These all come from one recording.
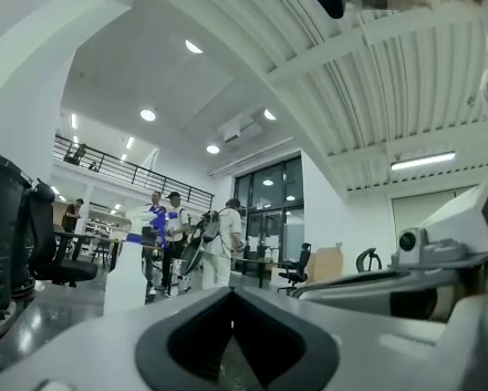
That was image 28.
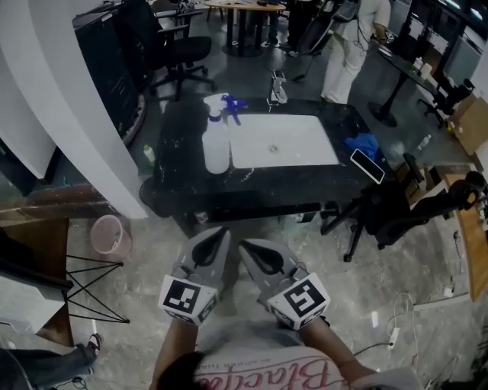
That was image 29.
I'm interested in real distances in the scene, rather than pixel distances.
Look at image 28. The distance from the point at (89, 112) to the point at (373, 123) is 8.1 metres.
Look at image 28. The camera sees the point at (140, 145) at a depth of 6.4 metres.
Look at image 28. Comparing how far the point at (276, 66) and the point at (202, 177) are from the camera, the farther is the point at (202, 177).
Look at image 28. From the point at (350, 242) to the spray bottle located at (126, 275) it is 4.6 metres.
